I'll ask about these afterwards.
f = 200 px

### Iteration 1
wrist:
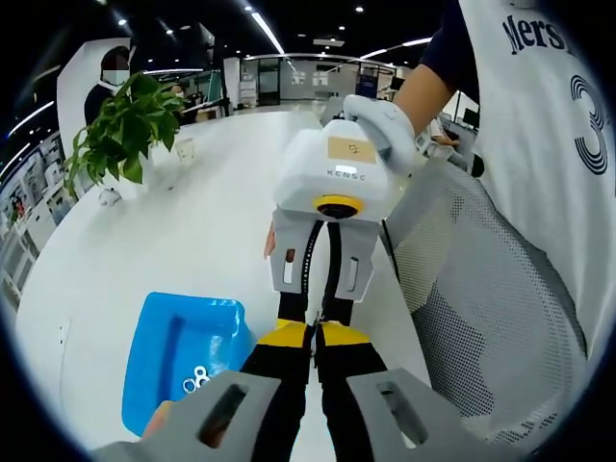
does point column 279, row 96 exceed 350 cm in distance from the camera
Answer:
Yes.
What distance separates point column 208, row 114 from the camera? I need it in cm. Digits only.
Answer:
223.3
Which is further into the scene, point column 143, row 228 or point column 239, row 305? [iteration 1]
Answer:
point column 143, row 228
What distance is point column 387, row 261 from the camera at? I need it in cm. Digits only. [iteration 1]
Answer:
28.7

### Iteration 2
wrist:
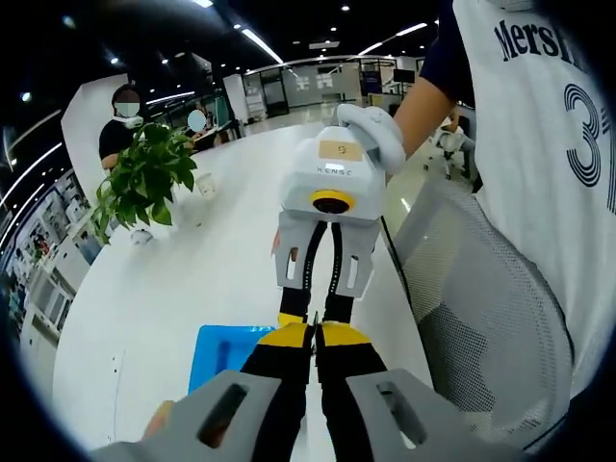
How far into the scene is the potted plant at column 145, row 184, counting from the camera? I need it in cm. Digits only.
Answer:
35.5
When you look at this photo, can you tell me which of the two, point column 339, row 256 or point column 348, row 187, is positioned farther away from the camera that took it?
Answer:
point column 339, row 256
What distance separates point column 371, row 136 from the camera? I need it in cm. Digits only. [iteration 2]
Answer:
11.7
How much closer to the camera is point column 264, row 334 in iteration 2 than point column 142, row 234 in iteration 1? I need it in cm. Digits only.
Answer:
7.3
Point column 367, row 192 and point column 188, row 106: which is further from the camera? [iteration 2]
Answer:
point column 188, row 106
